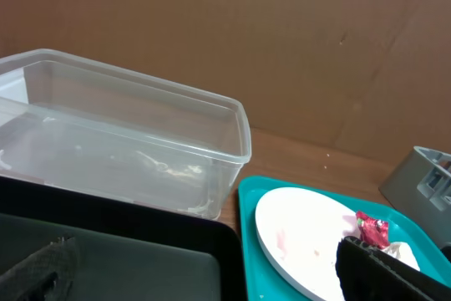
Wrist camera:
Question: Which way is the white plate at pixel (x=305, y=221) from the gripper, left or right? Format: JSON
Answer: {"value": "right"}

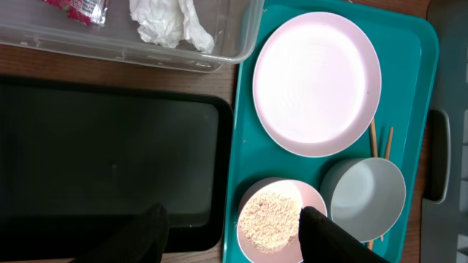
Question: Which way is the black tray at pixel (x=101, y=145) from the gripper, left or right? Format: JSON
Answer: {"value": "left"}

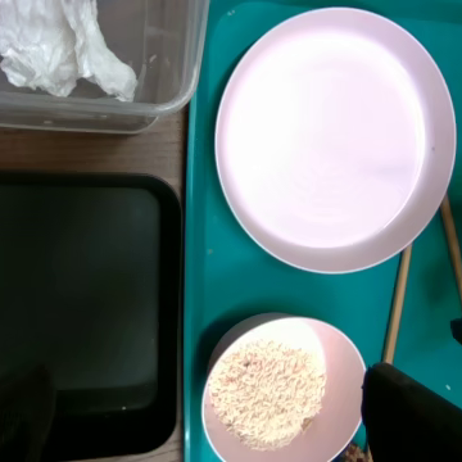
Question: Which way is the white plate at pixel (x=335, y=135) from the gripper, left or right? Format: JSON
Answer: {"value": "right"}

